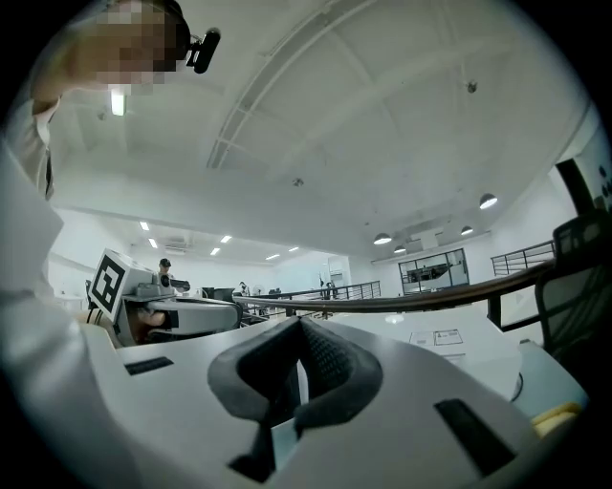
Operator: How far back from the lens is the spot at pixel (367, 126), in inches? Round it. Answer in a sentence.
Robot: The range from the camera to the spot at pixel (367, 126) is 82 in.
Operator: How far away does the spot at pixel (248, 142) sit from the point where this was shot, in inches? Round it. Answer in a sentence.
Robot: The spot at pixel (248, 142) appears at a camera distance of 85 in.
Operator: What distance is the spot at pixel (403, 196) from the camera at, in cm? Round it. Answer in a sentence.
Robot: The camera is separated from the spot at pixel (403, 196) by 391 cm.
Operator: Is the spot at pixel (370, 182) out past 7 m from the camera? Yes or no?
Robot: no
